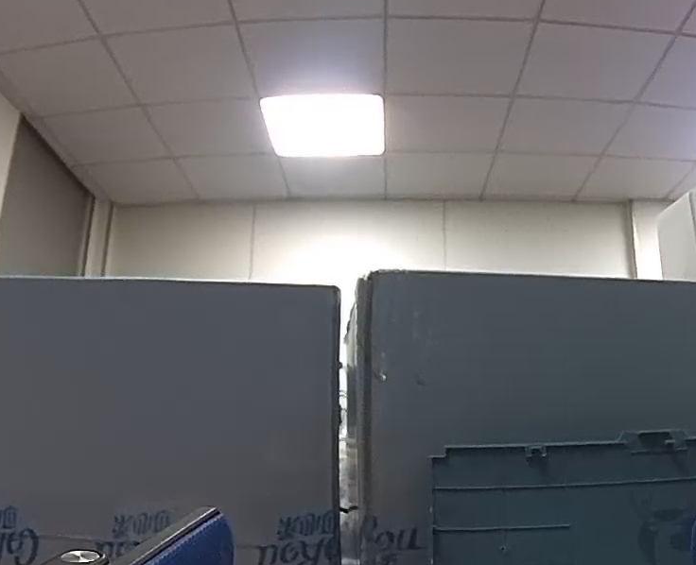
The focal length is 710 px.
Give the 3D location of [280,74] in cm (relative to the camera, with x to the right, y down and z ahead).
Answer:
(-32.4, -93.8, 309.4)

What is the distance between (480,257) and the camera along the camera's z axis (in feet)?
13.719

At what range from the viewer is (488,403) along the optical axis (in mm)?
333

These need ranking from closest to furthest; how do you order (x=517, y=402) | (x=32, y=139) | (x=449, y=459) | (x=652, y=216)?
(x=449, y=459)
(x=517, y=402)
(x=32, y=139)
(x=652, y=216)

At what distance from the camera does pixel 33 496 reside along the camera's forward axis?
334mm

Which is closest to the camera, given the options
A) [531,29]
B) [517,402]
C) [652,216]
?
[517,402]

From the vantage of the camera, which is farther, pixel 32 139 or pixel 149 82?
pixel 32 139

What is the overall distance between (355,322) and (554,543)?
149 millimetres

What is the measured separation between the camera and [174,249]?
4.409 meters

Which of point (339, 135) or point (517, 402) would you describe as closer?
point (517, 402)

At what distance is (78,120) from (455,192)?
7.338 ft

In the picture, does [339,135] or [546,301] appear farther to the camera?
[339,135]

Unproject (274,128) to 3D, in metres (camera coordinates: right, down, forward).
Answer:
(-0.388, -0.791, 3.567)

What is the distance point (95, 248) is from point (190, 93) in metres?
1.530

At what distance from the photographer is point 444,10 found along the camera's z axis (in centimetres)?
260.4

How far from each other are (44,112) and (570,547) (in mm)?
3698

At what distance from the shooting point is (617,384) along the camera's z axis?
1.109ft

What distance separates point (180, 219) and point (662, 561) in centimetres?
442.9

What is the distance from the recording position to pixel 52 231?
3.801 m

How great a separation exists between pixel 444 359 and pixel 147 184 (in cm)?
417.9

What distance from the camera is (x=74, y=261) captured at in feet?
13.427

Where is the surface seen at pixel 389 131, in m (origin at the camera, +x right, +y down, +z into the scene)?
(0.197, -0.775, 3.581)

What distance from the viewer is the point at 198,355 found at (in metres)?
0.360
